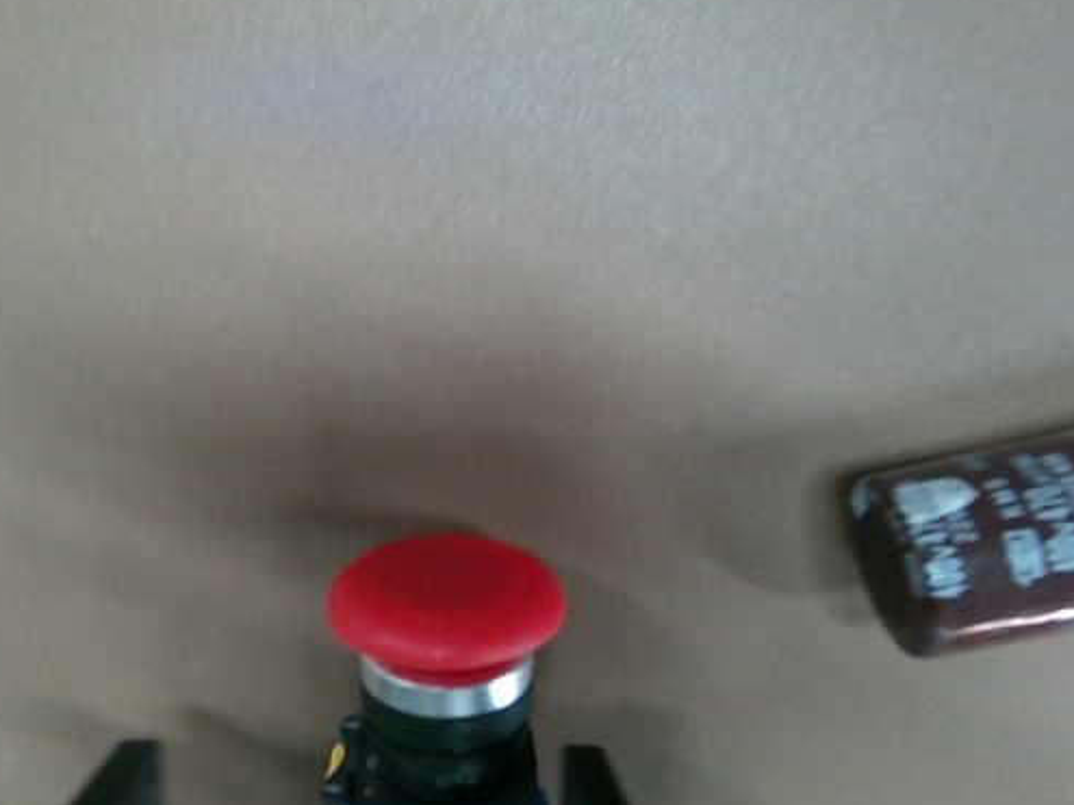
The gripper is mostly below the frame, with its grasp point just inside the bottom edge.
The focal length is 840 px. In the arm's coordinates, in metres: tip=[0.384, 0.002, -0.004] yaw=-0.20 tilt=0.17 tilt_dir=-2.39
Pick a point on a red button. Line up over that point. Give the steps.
Red button: pixel (445, 599)
Spot straight below the gripper: (368, 779)
Offset right in the image: about 0.016 m
Offset up in the image: about 0.047 m
Image right, in the arm's axes = (cos(yaw), sin(yaw)) = (cos(-0.20), sin(-0.20)) = (0.980, -0.199)
Image up, in the arm's axes = (-sin(yaw), cos(yaw)) = (0.199, 0.980)
Move = offset right * image right + offset up * image up = 0.016 * (0.980, -0.199) + 0.047 * (0.199, 0.980) = (0.025, 0.043) m
Goal = tip + move = (0.384, 0.002) + (0.025, 0.043) = (0.409, 0.045) m
Distance to move = sqrt(0.025^2 + 0.043^2) = 0.050 m
Already lined up (within 0.02 m)? 0.050 >= 0.02, so no
